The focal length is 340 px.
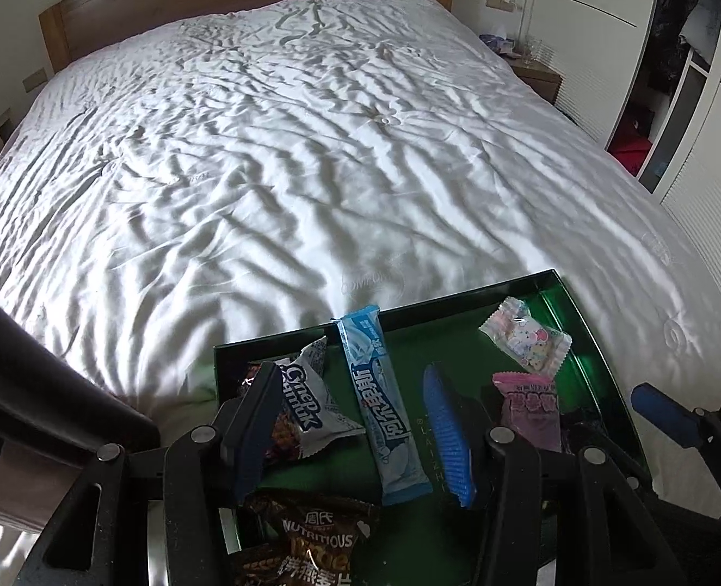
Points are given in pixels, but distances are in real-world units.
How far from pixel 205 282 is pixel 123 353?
10.2 cm

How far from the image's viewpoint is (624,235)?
32.9cm

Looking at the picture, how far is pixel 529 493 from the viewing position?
0.06 m

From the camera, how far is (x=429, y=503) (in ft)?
0.63

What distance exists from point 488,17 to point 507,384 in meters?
1.77

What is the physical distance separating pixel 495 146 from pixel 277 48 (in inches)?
26.55

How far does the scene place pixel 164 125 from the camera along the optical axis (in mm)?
460

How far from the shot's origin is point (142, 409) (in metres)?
0.22

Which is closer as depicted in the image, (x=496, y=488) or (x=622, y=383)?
(x=496, y=488)

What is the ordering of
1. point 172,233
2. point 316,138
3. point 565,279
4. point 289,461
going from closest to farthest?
1. point 289,461
2. point 565,279
3. point 172,233
4. point 316,138

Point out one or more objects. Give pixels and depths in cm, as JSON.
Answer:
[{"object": "brown packet", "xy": [305, 560], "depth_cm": 13.5}, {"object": "light blue snack bar", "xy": [381, 407], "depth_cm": 21.0}]

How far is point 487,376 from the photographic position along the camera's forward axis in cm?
24.6

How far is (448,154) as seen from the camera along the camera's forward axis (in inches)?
15.85

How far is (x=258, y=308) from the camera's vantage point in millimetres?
265

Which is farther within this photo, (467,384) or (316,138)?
(316,138)

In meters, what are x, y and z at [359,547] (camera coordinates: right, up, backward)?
(0.001, -0.168, -0.174)

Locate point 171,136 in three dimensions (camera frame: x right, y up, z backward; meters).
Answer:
(-0.305, 0.251, -0.435)

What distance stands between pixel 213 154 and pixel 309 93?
0.749 ft
